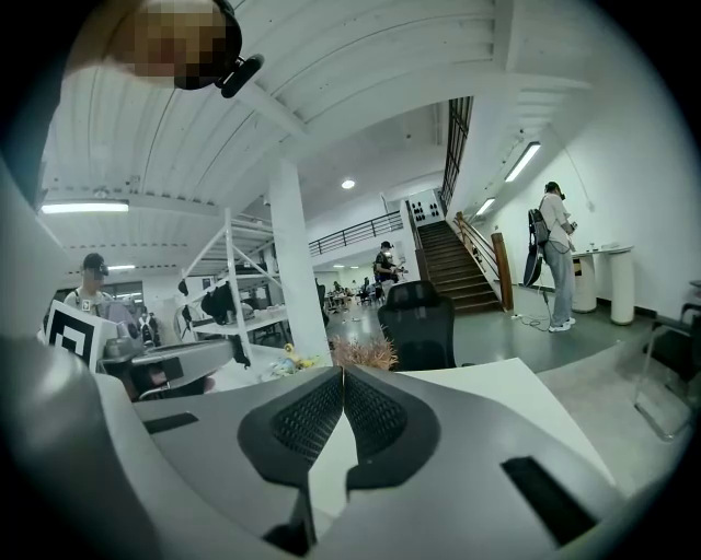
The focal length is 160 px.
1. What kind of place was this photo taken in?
It was taken in a large indoor workspace with white walls and a high ceiling.
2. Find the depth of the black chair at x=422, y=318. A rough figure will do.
approx. 1.0 metres
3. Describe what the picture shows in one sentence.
A wide-angle view past a gripper's two grey and black fingers shows a white table, a black office chair, a staircase with railings, and several people standing in a big white room.
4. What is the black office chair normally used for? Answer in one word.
Sitting
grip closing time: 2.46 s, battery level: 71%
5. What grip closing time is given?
The grip closing time is 2.46 s.
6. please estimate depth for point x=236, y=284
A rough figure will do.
approx. 1.1 metres
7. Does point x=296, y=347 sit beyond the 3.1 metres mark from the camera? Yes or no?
no
